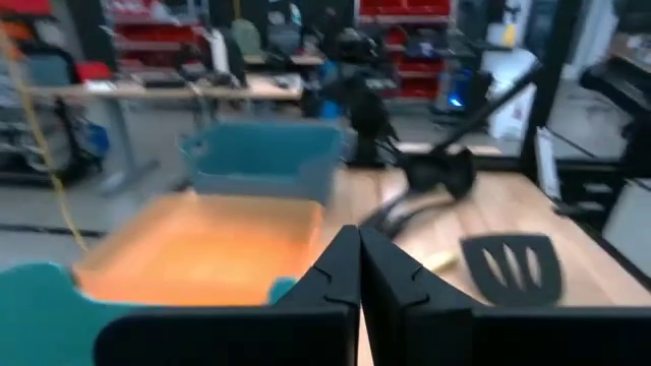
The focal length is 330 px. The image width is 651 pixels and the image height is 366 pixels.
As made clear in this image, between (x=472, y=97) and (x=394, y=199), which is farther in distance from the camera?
(x=472, y=97)

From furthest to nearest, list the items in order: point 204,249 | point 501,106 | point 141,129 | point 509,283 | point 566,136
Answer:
point 141,129
point 566,136
point 501,106
point 204,249
point 509,283

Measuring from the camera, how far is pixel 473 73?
136.45 inches

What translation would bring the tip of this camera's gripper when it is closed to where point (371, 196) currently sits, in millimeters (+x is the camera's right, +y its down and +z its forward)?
(76, 0, 541)

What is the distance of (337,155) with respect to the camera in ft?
1.83

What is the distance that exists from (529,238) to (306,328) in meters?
0.48

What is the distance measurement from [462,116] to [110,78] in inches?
131.24

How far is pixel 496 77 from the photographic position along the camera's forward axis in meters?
3.44

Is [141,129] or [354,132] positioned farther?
[141,129]

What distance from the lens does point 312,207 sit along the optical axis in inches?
19.62

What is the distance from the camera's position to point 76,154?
9.202 feet

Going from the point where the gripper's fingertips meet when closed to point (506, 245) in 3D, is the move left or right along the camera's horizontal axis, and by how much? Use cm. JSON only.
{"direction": "right", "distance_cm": 22.4}

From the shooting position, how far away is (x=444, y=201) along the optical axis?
2.002ft

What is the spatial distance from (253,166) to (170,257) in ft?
0.96

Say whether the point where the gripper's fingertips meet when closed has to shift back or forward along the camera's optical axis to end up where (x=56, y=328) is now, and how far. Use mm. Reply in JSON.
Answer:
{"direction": "forward", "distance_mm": 184}

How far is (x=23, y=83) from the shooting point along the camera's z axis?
221.1 centimetres

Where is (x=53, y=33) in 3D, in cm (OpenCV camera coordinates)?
(-200.9, -112.9, 239.1)

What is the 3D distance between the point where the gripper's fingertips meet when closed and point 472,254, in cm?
36.7

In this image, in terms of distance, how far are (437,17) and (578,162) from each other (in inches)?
137.51

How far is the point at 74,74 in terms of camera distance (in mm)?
2260

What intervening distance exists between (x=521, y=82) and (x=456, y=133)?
0.16 m

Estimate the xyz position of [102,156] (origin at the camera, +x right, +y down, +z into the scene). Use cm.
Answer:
(-218.6, -30.2, 316.6)

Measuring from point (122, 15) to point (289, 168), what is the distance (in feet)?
14.79

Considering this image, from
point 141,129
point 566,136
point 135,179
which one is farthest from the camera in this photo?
point 141,129

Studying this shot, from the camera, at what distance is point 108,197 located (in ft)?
8.27

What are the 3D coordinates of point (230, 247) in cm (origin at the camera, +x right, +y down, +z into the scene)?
(-14.7, 9.1, 49.8)

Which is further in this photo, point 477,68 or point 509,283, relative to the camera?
point 477,68
